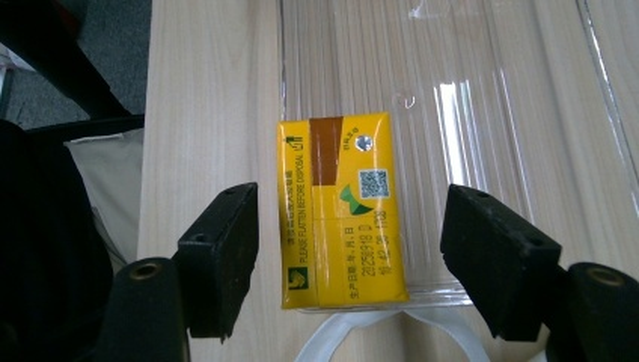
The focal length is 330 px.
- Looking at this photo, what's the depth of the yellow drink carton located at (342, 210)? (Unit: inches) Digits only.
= 4.2
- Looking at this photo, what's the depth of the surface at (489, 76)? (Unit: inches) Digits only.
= 9.5
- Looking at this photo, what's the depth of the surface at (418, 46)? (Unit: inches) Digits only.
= 9.8
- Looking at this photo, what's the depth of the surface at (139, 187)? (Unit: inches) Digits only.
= 12.5
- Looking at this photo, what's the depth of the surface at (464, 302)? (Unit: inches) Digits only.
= 8.0
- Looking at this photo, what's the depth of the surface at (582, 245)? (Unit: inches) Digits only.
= 8.3
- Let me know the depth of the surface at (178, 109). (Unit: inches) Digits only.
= 9.5
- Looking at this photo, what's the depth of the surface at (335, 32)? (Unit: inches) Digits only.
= 10.1
